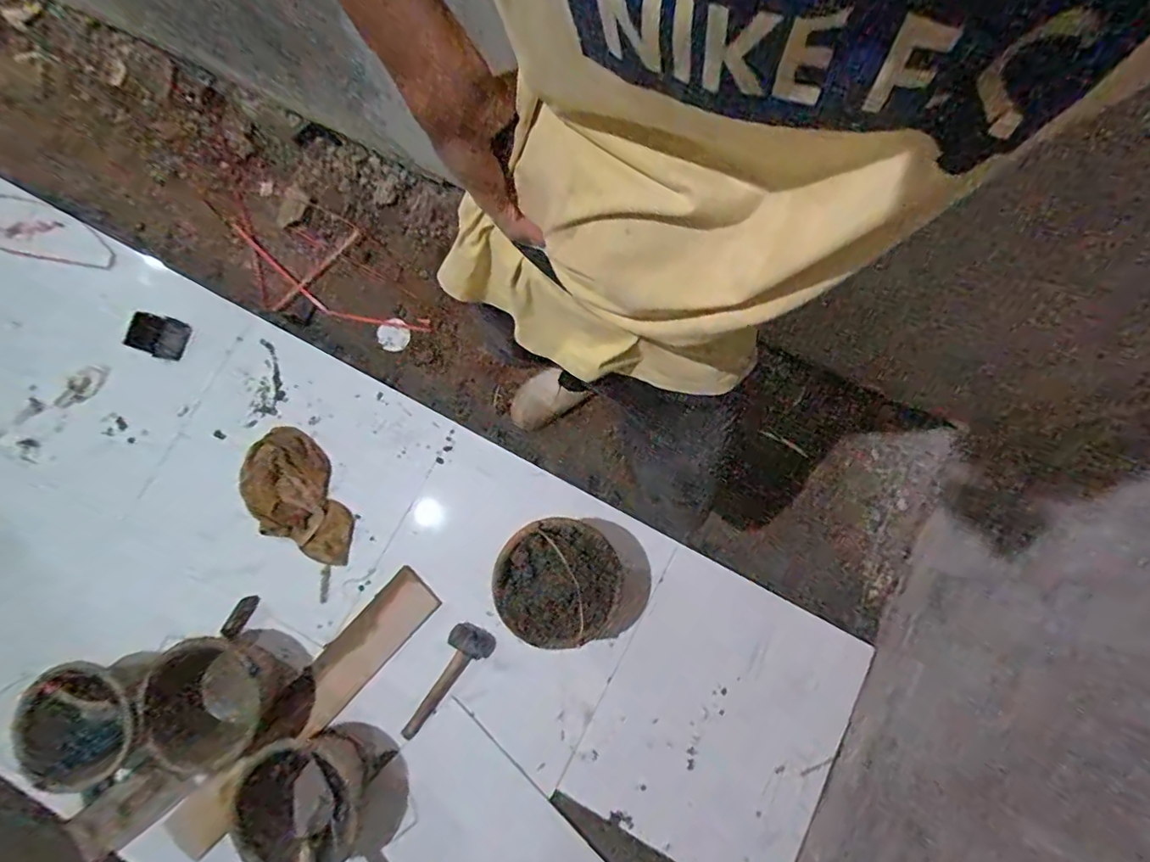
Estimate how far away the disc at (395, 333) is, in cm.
140.2
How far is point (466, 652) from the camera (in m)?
1.166
